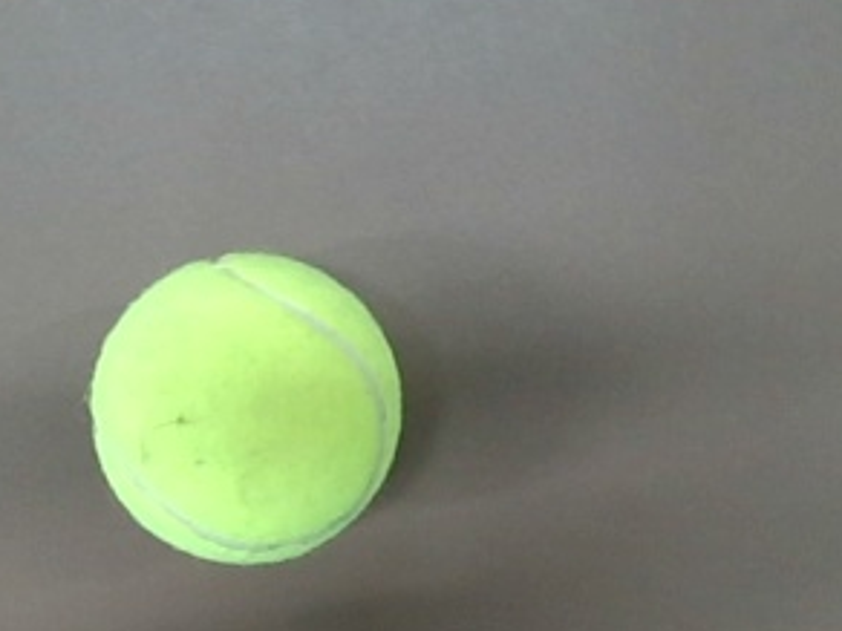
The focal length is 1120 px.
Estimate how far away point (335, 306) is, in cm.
22.4
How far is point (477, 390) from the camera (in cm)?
26.6
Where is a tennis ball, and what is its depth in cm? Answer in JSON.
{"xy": [243, 401], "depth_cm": 21.4}
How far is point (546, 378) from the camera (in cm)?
26.4
